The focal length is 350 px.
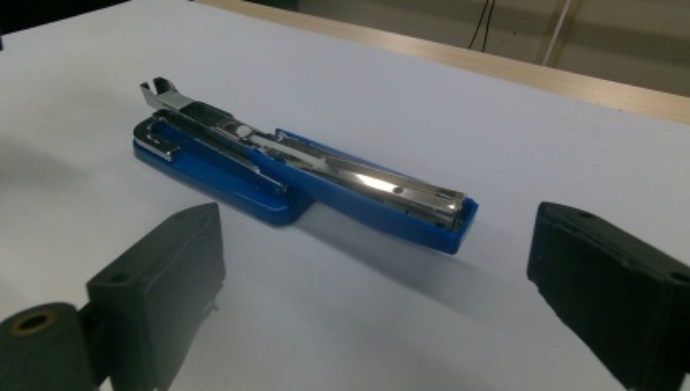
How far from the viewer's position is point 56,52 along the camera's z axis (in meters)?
0.36

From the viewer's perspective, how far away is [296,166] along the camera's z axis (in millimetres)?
174

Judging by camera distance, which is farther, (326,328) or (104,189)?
(104,189)

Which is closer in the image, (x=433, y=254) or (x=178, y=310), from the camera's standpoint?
(x=178, y=310)

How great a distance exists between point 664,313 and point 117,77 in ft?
1.27

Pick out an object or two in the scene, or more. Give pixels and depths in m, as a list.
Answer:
- stapler (301, 171): 0.169 m

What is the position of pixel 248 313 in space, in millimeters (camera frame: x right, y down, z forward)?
(-41, 50, 152)

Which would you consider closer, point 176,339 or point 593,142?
point 176,339

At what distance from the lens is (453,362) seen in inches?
5.34

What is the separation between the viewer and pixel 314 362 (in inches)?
5.38

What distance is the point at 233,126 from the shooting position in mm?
200

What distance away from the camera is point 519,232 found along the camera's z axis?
18.2 cm

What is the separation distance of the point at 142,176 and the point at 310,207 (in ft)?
0.36

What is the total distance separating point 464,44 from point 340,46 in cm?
112.6

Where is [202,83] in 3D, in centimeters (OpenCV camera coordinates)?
(-12.2, -9.7, 30.5)

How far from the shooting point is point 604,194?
200mm

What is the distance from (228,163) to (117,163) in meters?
0.09

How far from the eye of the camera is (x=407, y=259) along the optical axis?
0.558 ft
